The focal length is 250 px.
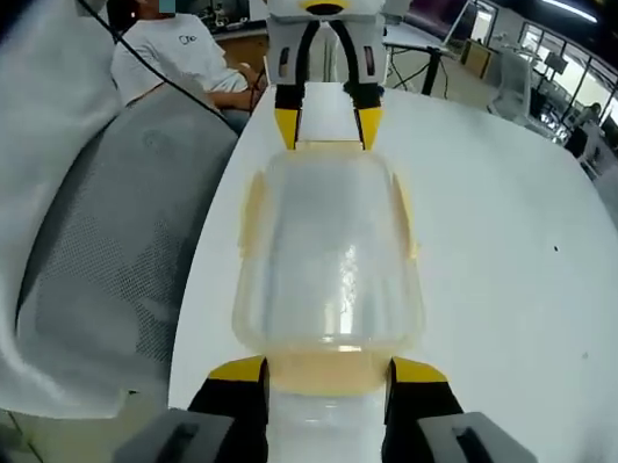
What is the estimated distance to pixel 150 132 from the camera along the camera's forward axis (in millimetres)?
268

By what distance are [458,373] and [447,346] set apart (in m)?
0.035

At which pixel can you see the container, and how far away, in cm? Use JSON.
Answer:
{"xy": [328, 257], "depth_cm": 18.9}

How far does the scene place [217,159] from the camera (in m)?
0.389

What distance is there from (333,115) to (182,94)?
0.970 feet

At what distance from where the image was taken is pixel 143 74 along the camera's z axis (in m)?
0.571

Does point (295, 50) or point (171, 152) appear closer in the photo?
point (295, 50)

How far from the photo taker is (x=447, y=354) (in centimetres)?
20.9

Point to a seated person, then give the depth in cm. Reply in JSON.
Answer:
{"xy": [177, 53], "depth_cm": 62.9}

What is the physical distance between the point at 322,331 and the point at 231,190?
0.253 meters

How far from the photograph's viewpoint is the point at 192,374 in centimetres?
20.3

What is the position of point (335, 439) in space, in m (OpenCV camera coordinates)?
(0.021, 0.196, 0.168)

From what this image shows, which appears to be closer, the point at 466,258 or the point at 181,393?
the point at 181,393

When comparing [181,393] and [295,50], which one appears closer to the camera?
[295,50]

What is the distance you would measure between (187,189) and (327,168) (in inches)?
8.56

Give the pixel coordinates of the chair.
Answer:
[101,245]

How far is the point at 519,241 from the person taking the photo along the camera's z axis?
284 millimetres

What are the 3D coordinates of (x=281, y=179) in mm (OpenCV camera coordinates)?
(-26, -50, 231)

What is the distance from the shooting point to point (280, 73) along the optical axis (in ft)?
0.584

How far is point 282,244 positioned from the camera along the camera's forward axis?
199 millimetres
